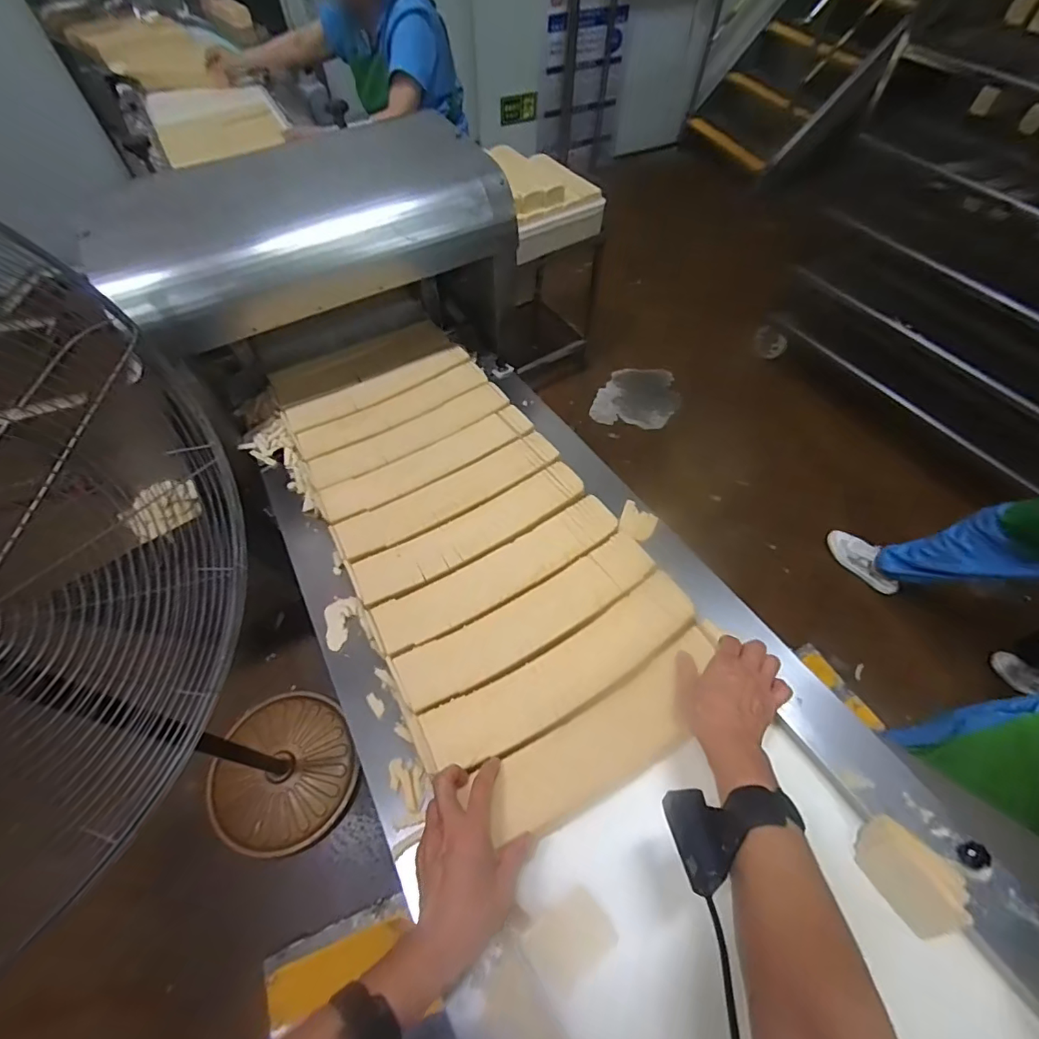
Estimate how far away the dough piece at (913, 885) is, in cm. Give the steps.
Edge pixels: (865, 822), (962, 930)
Physical size ≈ 14.3 cm
Size in pixels = √((962 - 865)² + (930 - 822)²) = 145 px
Focal length ≈ 500 px
Depth = focal length · physical size / size in pixels = 500 · 14.3 / 145 = 49.3 cm
